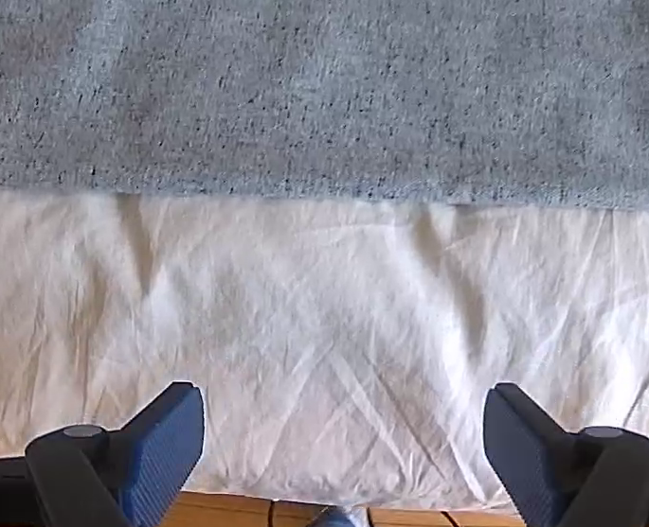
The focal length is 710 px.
Tell me how far into the scene the cream bedspread @ (344, 317) sits, measured from the camera. Answer in millimeters. Return JSON.
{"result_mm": 325}

From where this photo was taken, how far away is point (452, 403) (millimeters)? Return JSON.
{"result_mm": 323}

What depth would a depth sensor at the camera report for point (543, 13) (millimeters)? Return JSON.
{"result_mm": 350}

